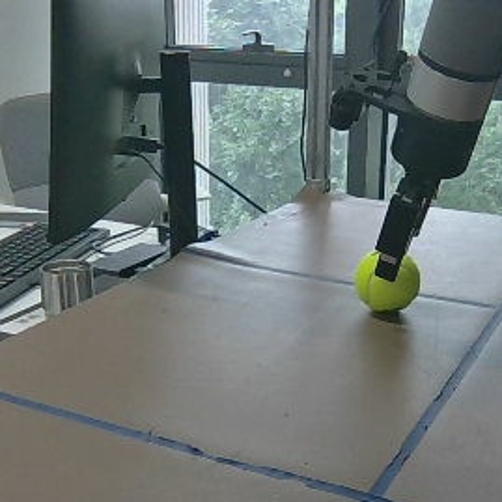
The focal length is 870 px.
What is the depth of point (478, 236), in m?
1.203
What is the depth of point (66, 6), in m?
0.930
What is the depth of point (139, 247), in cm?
137.7
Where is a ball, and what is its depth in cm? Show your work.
Location: (381, 295)
Edge pixels: (355, 281), (418, 281)
Size in pixels = 418 - 355 = 63 px
Real size: about 6.4 cm
Depth = focal length * real size / size in pixels = 870 * 6.4 / 63 = 88.4 cm
